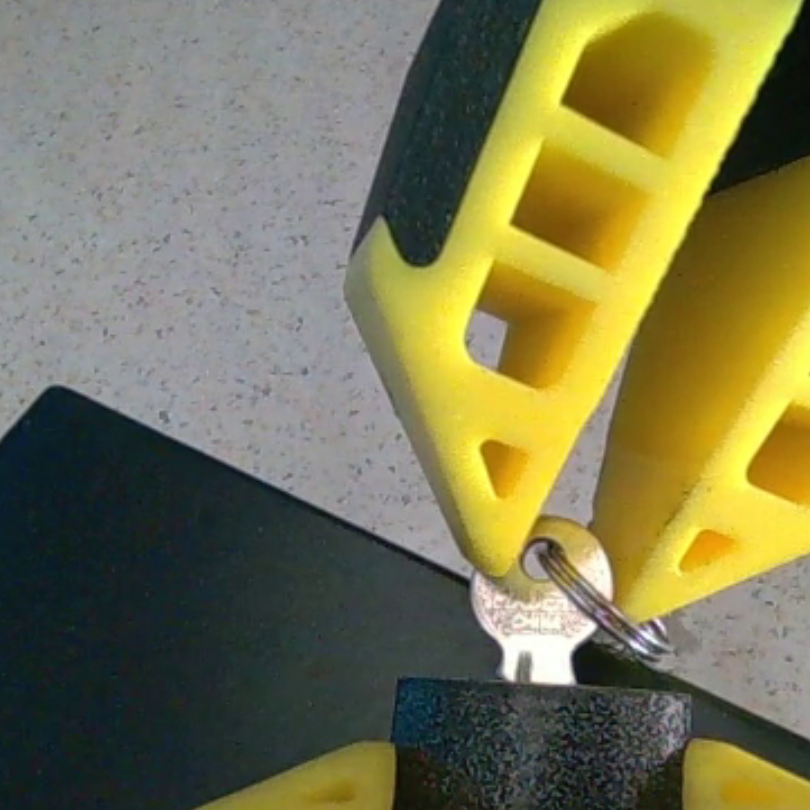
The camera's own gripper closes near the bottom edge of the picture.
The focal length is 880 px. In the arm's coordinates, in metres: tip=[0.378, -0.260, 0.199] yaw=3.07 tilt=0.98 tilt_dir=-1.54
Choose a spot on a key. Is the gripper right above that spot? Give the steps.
Key: pixel (530, 618)
Where the gripper would land: (534, 802)
Offset right in the picture ≈ 0.001 m
Offset up in the picture ≈ 0.019 m
Picture right, in the arm's axes = (cos(yaw), sin(yaw)) = (cos(3.07), sin(3.07)) = (-0.997, 0.072)
Picture up, in the arm's axes = (-sin(yaw), cos(yaw)) = (-0.072, -0.997)
Move = offset right * picture right + offset up * picture up = 0.001 * (-0.997, 0.072) + 0.019 * (-0.072, -0.997) = (-0.002, -0.019) m
New position = tip + move = (0.378, -0.260) + (-0.002, -0.019) = (0.376, -0.279) m
Distance to move = sqrt((-0.002)^2 + (-0.019)^2) = 0.019 m
Lined up (within 0.02 m)? 0.019 < 0.02, so yes
